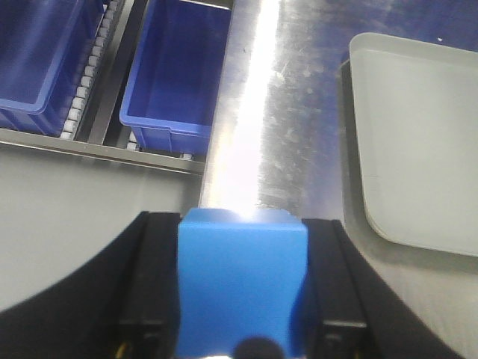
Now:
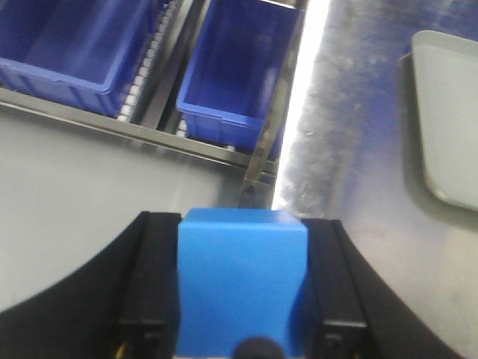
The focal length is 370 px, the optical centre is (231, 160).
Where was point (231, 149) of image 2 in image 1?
[188, 159]
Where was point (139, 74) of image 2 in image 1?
[81, 84]
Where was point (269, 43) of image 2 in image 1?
[220, 40]
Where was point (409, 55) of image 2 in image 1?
[347, 63]
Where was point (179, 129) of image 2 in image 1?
[130, 140]
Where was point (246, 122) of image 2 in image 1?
[197, 130]
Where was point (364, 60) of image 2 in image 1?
[297, 74]
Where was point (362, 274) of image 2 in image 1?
on the gripper
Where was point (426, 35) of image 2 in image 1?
[367, 38]
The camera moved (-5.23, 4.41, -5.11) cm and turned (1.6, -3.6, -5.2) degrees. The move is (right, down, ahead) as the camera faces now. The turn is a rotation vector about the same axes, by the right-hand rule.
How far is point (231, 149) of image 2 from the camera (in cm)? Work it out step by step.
In image 1: (188, 159)
Lens distortion: small
Without the rotation = (188, 159) rotated by (-1.6, 3.6, 5.2) degrees = (211, 166)
Disparity in x = 211 - 231 = -20 px
Pixels from centre = 211 - 231 = -20 px
Depth = (focal length · move right - pixels from centre · move ahead) / disparity = (370 · (-5.23) - (-20) · (-5.11)) / (-20) = (-1935.1 - 102.2) / (-20) = -2037.3 / (-20) = 101.9 cm
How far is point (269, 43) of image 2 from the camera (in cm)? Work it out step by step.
In image 1: (220, 40)
Lens distortion: small
Without the rotation = (220, 40) rotated by (-1.6, 3.6, 5.2) degrees = (254, 52)
Disparity in x = 254 - 269 = -15 px
Pixels from centre = 254 - 231 = 23 px
Depth = (focal length · move right - pixels from centre · move ahead) / disparity = (370 · (-5.23) - 23 · (-5.11)) / (-15) = (-1935.1 - (-117.53)) / (-15) = -1817.57 / (-15) = 121.2 cm
